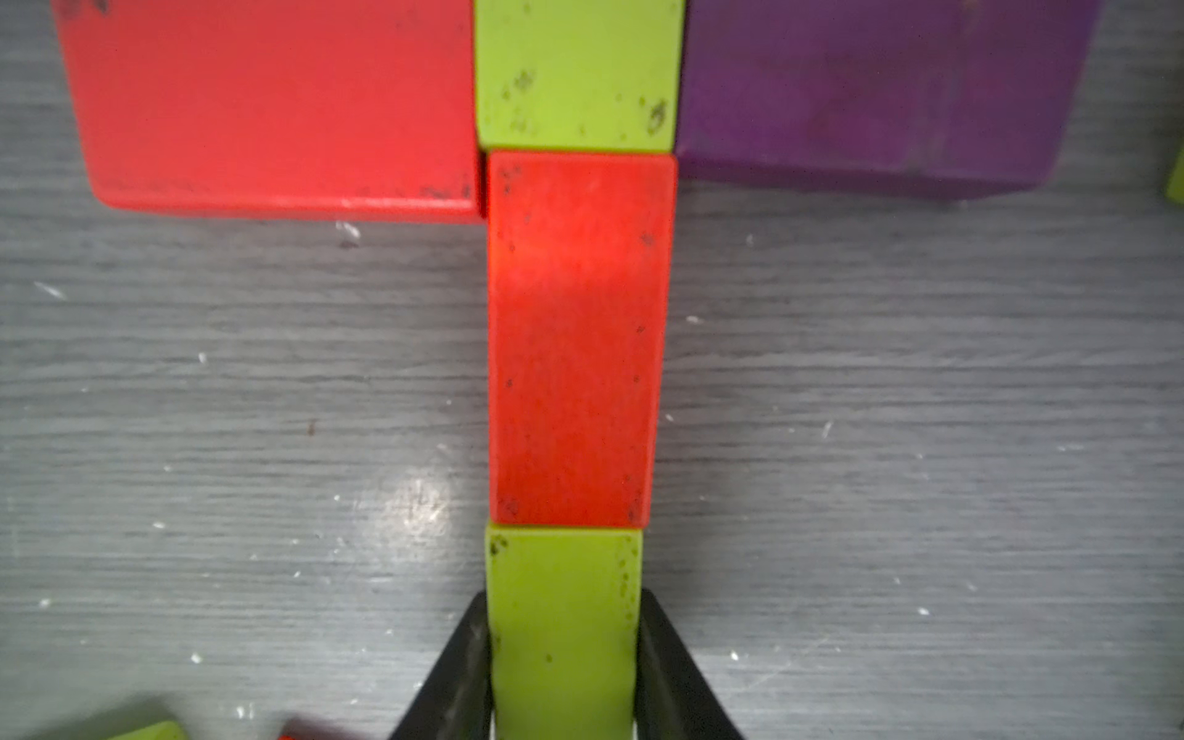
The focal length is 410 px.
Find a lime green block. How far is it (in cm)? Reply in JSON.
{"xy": [586, 109], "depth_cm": 5.9}
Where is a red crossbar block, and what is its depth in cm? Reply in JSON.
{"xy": [569, 484], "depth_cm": 7.0}
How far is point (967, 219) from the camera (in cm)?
7.6
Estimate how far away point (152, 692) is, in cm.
10.2
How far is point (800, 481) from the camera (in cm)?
8.7
